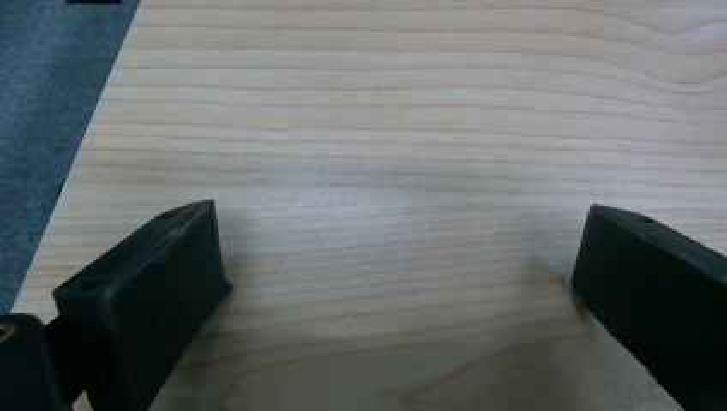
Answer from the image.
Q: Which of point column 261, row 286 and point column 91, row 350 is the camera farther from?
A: point column 261, row 286
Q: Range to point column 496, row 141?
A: about 11.8cm
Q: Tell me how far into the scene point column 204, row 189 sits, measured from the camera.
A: about 11.2cm
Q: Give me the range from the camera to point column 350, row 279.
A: about 9.9cm
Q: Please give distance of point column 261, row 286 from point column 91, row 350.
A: about 4.5cm
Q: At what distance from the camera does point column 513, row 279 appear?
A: about 9.9cm
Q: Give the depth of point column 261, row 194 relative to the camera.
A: about 11.1cm
